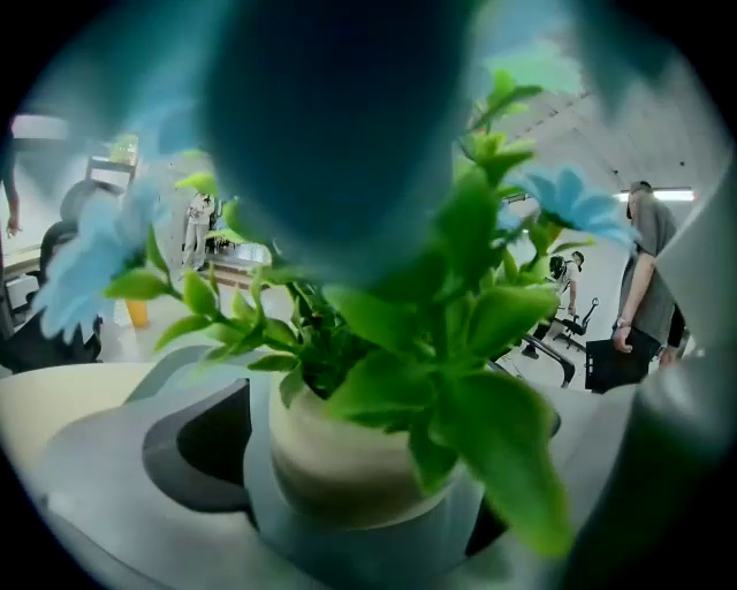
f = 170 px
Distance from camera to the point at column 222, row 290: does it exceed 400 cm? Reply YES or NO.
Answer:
NO.
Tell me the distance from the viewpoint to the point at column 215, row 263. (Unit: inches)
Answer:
100.2
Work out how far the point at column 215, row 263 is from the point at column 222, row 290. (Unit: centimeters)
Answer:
108.4
